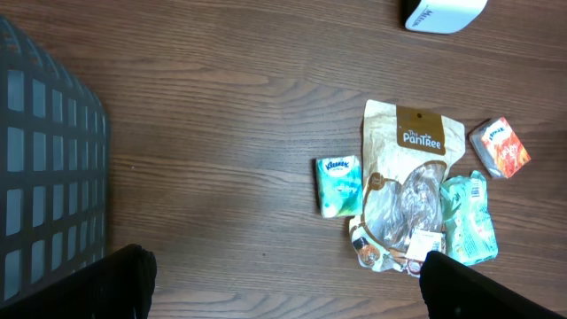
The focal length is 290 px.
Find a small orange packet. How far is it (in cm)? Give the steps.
Position in the image: (497, 144)
Edges: (484, 125), (515, 173)
Apparent span = √((515 - 484)² + (173 - 125)²) = 57 px
True span ≈ 8.2 cm
Distance = focal length × true span / apparent span = 290 × 8.2 / 57 = 41.7 cm
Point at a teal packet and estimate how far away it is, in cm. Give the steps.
Position in the image: (471, 238)
Edges: (459, 176), (474, 263)
Apparent span = √((474 - 459)² + (263 - 176)²) = 88 px
True span ≈ 11.8 cm
Distance = focal length × true span / apparent span = 290 × 11.8 / 88 = 38.9 cm
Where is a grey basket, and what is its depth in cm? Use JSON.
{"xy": [54, 120], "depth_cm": 20.3}
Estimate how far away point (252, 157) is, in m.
0.376
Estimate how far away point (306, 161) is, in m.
0.386
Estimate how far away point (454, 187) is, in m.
0.393
